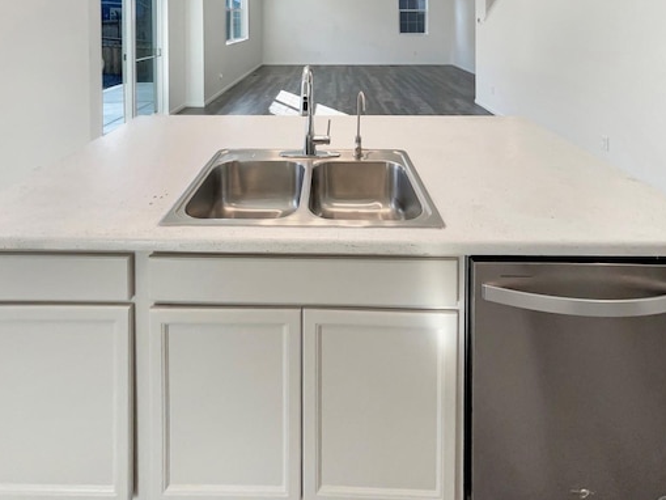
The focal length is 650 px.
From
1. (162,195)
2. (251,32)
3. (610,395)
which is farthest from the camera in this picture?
(251,32)

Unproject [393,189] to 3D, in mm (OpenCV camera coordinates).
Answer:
(190, -192, 2053)

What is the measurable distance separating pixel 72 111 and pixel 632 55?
4.10 meters

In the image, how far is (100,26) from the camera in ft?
21.0

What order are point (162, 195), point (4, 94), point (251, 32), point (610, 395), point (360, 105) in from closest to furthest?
point (610, 395) → point (162, 195) → point (360, 105) → point (4, 94) → point (251, 32)

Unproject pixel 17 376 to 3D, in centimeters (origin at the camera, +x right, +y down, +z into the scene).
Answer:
(-68, 27, 141)

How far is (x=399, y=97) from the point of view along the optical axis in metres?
10.9

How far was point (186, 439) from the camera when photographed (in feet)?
4.75

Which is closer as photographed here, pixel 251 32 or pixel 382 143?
pixel 382 143

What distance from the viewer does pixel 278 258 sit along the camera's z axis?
4.46ft

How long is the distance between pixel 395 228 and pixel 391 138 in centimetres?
115

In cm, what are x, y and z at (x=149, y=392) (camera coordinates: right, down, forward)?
(-40, 31, 143)

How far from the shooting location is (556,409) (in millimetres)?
1385

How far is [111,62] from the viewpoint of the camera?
23.6ft

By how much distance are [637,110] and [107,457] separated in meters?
4.36

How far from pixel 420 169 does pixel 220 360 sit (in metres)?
0.87

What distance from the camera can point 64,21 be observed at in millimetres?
4545

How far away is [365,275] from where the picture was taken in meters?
1.36

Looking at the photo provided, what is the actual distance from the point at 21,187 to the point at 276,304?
79 centimetres

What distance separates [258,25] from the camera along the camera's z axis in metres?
16.7

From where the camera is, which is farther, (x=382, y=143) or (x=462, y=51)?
(x=462, y=51)

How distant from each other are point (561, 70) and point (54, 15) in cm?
449
